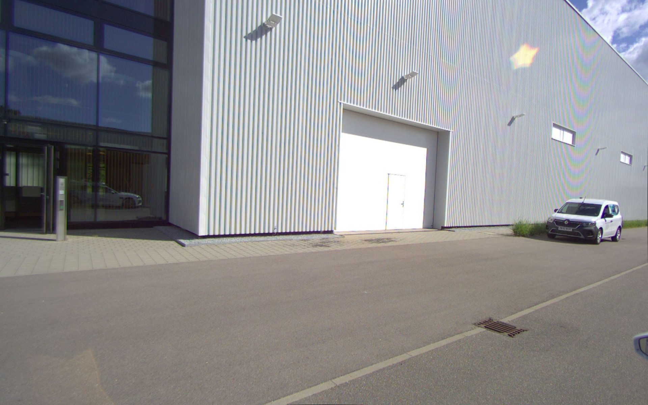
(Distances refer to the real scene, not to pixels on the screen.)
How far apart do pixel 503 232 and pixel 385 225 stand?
527 centimetres

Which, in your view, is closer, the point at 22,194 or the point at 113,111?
the point at 113,111

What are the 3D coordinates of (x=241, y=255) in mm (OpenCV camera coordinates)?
(-1834, 1045, 7167)

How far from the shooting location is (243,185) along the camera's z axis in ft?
31.0

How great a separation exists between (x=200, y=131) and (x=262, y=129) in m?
1.78

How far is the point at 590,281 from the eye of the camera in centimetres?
686

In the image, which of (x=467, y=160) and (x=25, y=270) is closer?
(x=25, y=270)

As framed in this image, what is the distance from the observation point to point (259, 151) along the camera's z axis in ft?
32.0

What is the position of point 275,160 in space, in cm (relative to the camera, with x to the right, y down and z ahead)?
(-152, -129, 1001)

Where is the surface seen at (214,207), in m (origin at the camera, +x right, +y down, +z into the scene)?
(-3.04, 0.06, 9.01)

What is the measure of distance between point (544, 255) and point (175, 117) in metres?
12.1

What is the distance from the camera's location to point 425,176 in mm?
15442

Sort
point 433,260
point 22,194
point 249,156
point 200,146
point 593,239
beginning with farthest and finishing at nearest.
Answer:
point 22,194
point 593,239
point 249,156
point 200,146
point 433,260

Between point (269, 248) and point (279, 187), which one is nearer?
point (269, 248)

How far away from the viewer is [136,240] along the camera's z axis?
8.28 metres

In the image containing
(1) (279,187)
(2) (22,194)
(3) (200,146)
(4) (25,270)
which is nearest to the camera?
(4) (25,270)

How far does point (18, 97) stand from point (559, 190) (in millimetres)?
29151

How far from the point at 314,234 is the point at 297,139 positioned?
2923mm

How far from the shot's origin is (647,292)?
20.2ft

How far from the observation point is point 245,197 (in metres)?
9.54

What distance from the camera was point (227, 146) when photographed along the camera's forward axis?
9.15 m

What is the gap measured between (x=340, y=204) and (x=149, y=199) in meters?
6.75

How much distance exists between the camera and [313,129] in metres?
10.8
